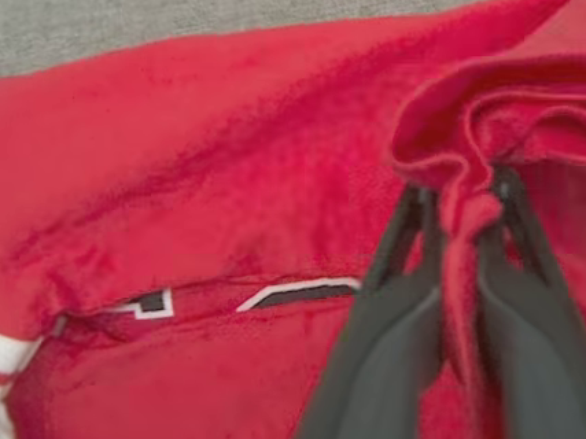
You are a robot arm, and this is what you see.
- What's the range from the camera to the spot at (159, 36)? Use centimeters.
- approx. 22.6 cm
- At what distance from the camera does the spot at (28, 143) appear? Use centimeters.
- approx. 21.8 cm
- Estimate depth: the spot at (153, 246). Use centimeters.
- approx. 20.6 cm
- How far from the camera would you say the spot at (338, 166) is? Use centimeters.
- approx. 19.0 cm
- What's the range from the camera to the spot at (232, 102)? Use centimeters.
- approx. 19.7 cm
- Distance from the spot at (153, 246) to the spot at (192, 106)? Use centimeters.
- approx. 4.1 cm
